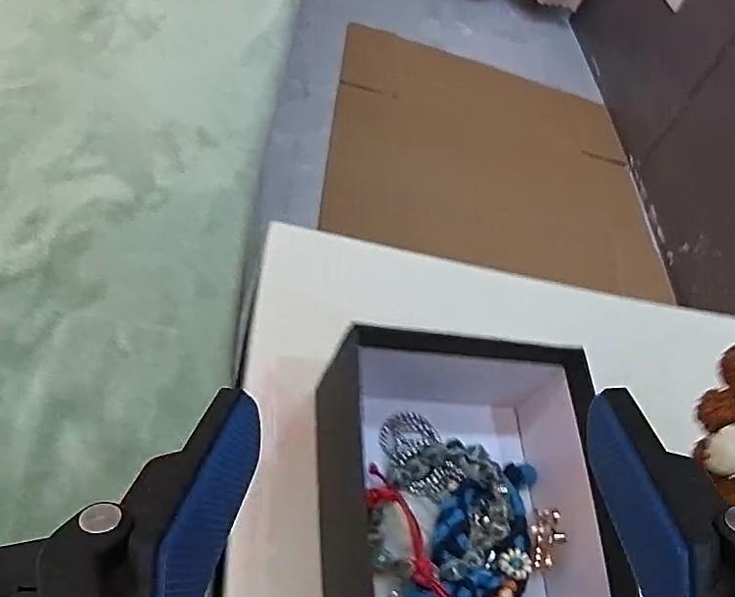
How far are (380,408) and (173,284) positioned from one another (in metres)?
0.112

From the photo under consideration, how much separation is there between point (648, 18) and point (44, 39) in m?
1.359

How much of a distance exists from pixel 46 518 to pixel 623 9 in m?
1.609

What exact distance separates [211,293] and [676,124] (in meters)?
1.152

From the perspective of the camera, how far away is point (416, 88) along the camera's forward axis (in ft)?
3.871

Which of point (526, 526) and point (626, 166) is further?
point (626, 166)

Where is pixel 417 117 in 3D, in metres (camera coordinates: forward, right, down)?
(1.126, 0.093, -0.348)

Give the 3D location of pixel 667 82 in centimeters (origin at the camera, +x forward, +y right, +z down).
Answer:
(115.1, 65.7, -46.6)

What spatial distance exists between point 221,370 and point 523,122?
111.6 centimetres

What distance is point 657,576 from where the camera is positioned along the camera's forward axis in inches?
2.90

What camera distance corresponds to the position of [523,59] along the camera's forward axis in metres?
1.395

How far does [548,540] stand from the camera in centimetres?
23.1

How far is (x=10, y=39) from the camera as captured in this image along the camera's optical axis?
0.326 m

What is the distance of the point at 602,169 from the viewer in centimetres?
121.8

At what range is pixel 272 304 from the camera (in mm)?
283

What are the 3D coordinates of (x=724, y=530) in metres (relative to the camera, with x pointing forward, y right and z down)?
(0.069, 0.048, 0.034)

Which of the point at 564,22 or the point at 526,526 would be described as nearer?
the point at 526,526

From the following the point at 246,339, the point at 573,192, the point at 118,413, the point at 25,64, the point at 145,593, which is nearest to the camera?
the point at 145,593

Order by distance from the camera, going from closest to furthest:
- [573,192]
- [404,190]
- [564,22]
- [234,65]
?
[234,65]
[404,190]
[573,192]
[564,22]

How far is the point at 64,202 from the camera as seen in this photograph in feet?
0.911

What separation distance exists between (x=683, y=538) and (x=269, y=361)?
0.214 metres

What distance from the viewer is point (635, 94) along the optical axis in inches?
49.74

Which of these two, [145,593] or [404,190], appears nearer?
[145,593]
